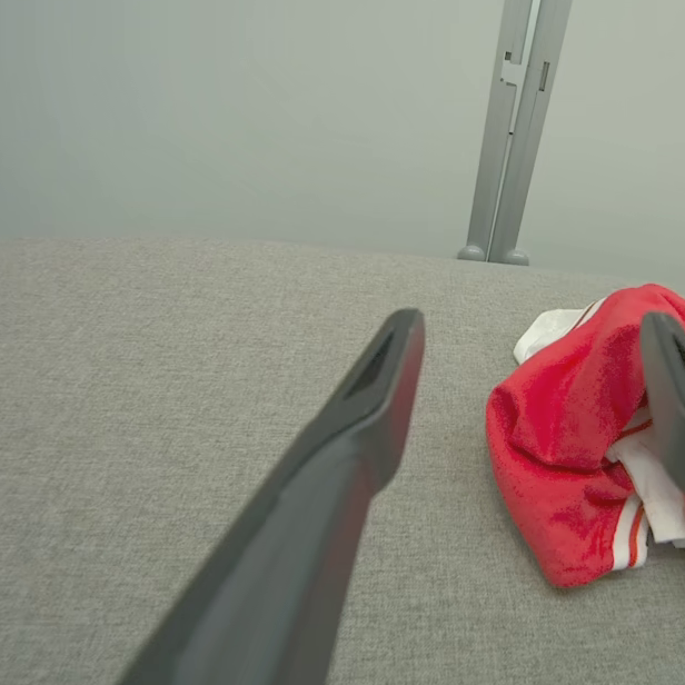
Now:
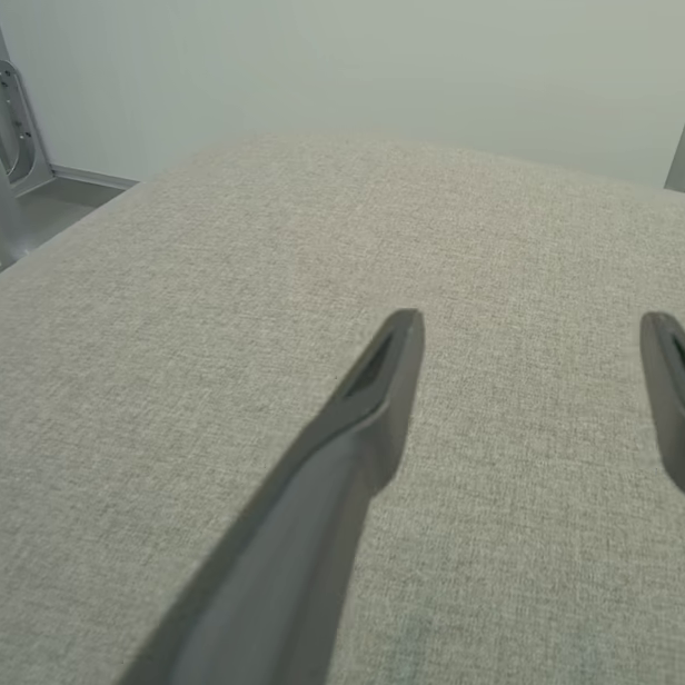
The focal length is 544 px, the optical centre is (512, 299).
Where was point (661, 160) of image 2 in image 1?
[460, 219]
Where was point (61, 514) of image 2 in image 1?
out of view
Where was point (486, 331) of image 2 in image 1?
[208, 459]
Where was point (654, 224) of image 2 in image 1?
[415, 303]
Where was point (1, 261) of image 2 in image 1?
out of view
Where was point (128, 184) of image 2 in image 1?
out of view
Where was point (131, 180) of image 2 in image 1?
out of view
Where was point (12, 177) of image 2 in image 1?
out of view
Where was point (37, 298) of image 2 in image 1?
out of view
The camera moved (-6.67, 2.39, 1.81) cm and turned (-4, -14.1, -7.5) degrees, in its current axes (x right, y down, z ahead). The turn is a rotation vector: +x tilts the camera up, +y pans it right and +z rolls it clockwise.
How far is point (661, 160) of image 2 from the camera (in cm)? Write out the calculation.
In image 1: (460, 219)
Lens distortion: small
Corrected for the turn = (460, 219) rotated by (4, 14.1, 7.5) degrees = (608, 181)
Disparity in x = 608 - 661 = -53 px
Pixels from centre = 608 - 512 = 96 px
Depth = (focal length * move right - pixels from centre * move ahead) / disparity = (544 * (-6.67) - 96 * 1.81) / (-53) = (-3628.48 - 173.76) / (-53) = -3802.24 / (-53) = 71.7 cm
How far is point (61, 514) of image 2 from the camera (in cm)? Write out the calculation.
In image 1: out of view, so can't triangulate
Depth: about 16.6 cm
